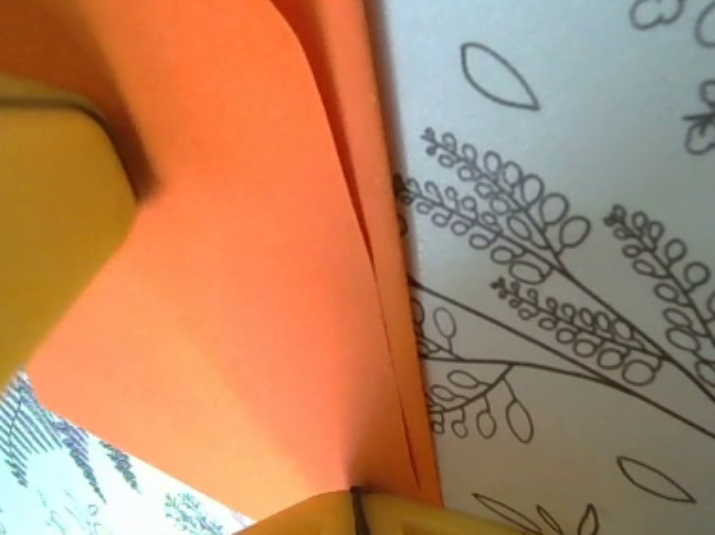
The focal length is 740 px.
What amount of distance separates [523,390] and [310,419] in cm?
3.1

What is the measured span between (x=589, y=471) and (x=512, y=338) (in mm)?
15

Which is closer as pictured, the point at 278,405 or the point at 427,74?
the point at 427,74

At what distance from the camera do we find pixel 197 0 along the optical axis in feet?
0.213

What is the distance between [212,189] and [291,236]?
0.011 m

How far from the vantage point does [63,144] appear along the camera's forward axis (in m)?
0.076

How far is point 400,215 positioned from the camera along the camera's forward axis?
66 millimetres

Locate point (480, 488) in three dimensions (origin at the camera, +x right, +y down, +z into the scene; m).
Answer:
(0.013, 0.023, 0.078)

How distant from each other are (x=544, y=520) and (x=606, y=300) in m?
0.029

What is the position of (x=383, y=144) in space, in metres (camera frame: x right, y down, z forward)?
(0.002, -0.011, 0.063)

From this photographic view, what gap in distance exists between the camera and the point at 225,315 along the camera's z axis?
8.9 cm

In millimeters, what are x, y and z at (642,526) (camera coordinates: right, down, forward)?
(26, 24, 67)

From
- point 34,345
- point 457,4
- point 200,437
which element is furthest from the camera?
point 200,437

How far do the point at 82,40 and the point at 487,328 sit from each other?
0.169ft

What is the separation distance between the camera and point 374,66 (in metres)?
0.060

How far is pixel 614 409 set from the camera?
0.205 feet

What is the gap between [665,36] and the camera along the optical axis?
0.045m

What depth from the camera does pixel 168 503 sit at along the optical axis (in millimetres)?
133

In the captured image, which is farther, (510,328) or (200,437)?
(200,437)

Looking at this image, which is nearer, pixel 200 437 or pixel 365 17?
pixel 365 17

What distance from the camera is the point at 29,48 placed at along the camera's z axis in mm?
84

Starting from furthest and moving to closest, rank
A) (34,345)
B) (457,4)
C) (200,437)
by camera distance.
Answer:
(200,437), (34,345), (457,4)

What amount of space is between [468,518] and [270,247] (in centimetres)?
3.6
